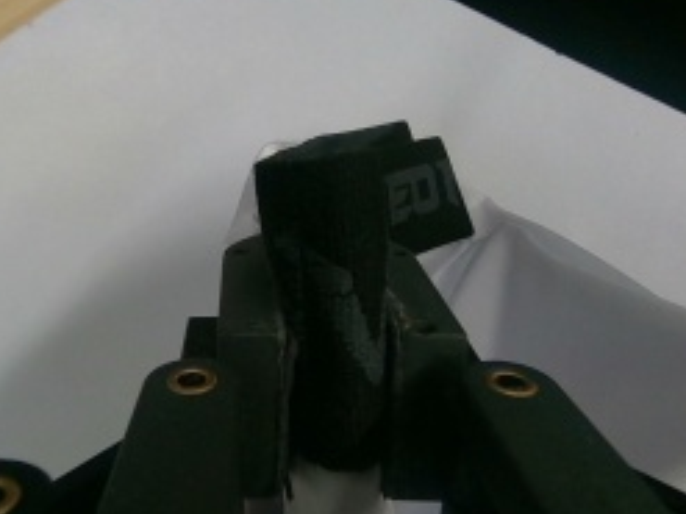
The z-distance from the camera to pixel (306, 54) is 34 cm.
The z-distance from the camera to pixel (195, 445) is 6 cm.
The z-distance from the camera to pixel (123, 293) is 24 cm.
The z-distance from the camera to pixel (304, 495) is 8 cm.
